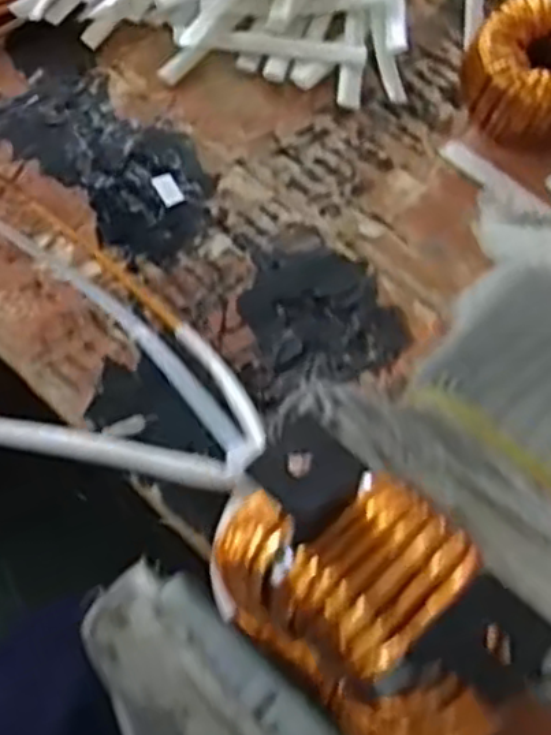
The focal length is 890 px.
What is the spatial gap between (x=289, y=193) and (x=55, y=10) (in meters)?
0.171

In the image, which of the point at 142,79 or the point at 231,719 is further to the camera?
the point at 142,79

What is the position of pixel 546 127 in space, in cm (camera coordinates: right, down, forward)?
(12.9, -11.9, 45.0)

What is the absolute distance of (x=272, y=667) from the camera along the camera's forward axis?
9.20 inches

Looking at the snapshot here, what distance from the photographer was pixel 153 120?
0.458 m

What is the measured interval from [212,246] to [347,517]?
0.255m

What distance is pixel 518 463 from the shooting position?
27.6cm

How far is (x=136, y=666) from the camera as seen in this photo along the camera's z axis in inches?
9.36

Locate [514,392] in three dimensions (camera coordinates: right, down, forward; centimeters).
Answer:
(7.1, 0.6, 28.7)

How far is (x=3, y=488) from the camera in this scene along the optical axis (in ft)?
3.740

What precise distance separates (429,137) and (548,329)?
0.665 ft

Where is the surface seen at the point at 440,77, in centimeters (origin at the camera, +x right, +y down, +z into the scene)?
(8.7, -15.9, 48.8)

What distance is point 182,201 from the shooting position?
1.440 feet

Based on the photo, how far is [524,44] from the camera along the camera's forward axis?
447mm

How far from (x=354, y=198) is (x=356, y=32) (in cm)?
10.6

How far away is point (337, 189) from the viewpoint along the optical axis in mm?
451

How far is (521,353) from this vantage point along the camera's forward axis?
294 mm

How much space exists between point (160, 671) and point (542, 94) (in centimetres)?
32.9

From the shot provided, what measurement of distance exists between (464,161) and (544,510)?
0.794ft
